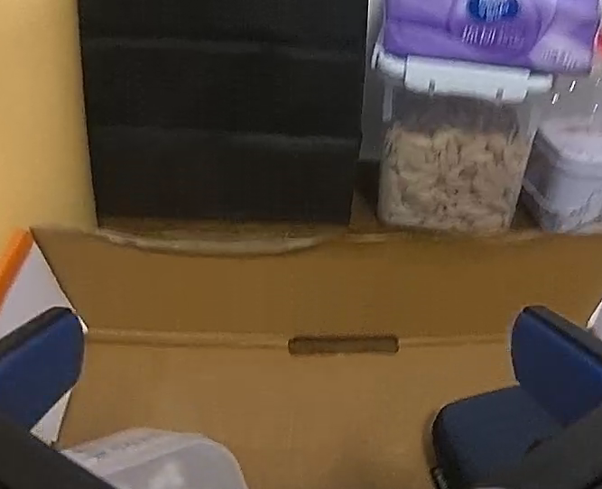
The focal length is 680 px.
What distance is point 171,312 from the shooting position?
34.3 centimetres

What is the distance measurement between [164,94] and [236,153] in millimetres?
63

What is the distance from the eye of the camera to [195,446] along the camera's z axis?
0.194m

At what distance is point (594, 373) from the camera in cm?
10.6

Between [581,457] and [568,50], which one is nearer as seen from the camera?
[581,457]

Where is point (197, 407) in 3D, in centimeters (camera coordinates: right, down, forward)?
(-4.9, 7.9, 31.7)

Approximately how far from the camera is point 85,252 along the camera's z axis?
31.9 centimetres

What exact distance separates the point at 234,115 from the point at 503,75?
0.176 meters

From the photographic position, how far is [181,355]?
346mm

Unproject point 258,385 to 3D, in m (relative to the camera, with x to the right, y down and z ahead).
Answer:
(-0.021, 0.071, 0.331)

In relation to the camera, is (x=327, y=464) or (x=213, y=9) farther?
(x=213, y=9)

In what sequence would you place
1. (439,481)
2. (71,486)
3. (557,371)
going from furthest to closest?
(439,481), (557,371), (71,486)

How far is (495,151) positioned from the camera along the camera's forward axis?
0.426 meters

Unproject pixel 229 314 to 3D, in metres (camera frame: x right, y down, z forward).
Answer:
(-0.036, 0.036, 0.346)

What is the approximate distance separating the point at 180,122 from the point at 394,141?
143 mm

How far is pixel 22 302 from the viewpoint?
28.7 cm

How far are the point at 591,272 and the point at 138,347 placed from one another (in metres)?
0.246

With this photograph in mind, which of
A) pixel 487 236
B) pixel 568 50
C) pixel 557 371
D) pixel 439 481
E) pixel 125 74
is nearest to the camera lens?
pixel 557 371

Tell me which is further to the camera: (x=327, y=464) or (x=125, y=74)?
(x=125, y=74)

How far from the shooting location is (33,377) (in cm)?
11.7

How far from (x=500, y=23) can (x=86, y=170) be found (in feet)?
0.856

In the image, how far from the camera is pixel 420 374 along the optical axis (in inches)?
13.49

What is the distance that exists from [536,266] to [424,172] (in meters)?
0.124
